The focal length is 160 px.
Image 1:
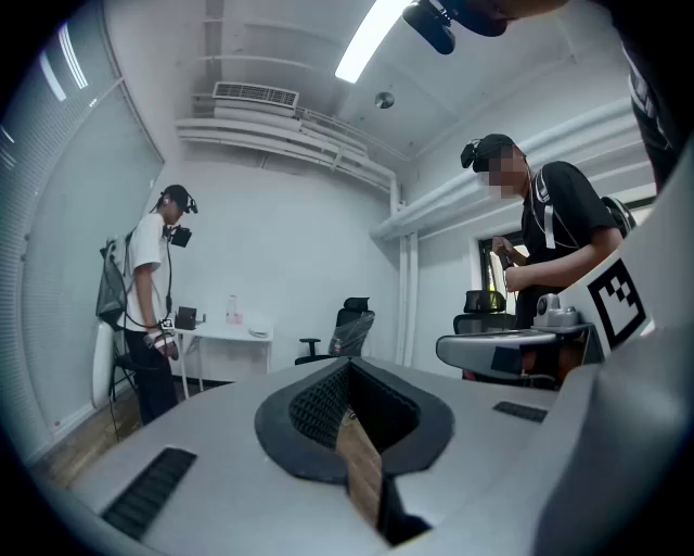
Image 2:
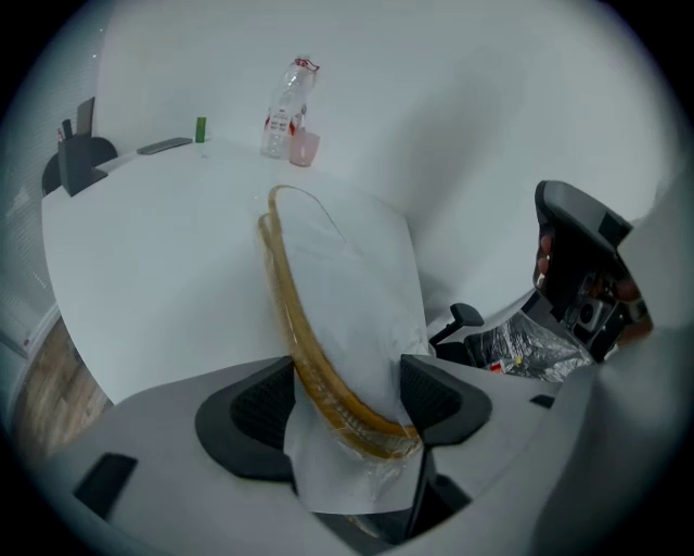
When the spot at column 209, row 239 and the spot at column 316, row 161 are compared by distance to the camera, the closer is the spot at column 209, row 239.
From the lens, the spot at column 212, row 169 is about 0.8 feet away.
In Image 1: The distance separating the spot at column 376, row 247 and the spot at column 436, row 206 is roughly 3.4 feet.
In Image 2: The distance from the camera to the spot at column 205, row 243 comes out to 0.5 feet.
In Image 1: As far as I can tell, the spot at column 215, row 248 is 4.8 feet from the camera.
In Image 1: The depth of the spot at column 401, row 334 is 6.3 feet.
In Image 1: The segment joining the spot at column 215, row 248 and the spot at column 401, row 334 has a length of 7.7 feet.
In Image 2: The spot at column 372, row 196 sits 1.5 feet from the camera.
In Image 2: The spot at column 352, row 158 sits 1.4 feet from the camera.
